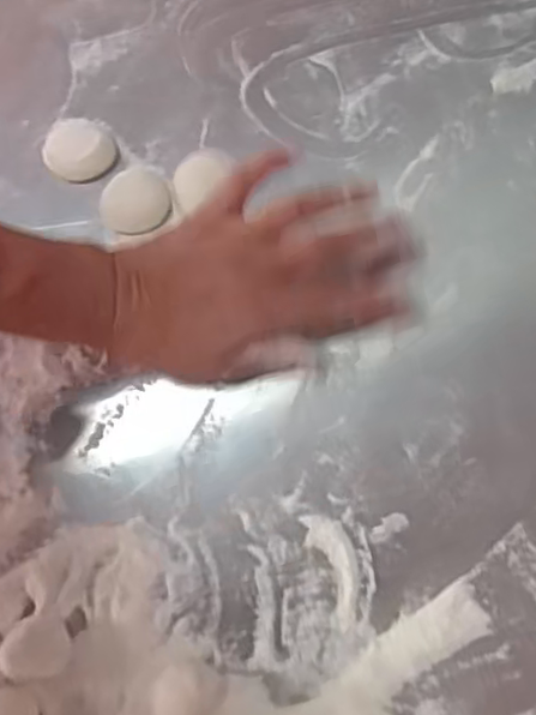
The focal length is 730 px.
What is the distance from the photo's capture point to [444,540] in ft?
1.277

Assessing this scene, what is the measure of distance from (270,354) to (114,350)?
0.256 ft

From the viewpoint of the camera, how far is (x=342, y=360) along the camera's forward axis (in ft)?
1.361

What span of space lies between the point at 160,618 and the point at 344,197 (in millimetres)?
234

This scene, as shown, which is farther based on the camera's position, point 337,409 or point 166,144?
point 166,144

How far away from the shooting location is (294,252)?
0.387m

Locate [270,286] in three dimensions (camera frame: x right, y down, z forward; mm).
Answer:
(2, -39, 387)

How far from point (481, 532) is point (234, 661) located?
13.7 cm

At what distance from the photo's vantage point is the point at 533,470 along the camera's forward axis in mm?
393

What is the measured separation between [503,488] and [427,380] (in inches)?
2.74

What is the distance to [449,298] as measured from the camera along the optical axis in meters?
0.418

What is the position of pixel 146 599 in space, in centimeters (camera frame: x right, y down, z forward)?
(-5.7, 11.7, 40.1)

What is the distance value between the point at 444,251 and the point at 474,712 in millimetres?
238

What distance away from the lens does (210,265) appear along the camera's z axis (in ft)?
1.253

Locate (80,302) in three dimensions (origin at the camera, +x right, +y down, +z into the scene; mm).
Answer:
(-85, -28, 357)

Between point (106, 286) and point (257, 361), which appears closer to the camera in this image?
point (106, 286)

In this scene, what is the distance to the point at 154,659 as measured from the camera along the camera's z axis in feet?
1.299

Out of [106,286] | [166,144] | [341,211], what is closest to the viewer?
[106,286]

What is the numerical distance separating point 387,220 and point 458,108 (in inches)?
3.97

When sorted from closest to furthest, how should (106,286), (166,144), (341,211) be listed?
(106,286)
(341,211)
(166,144)

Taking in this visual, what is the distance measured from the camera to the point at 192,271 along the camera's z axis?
38.1cm

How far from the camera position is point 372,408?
1.343 feet
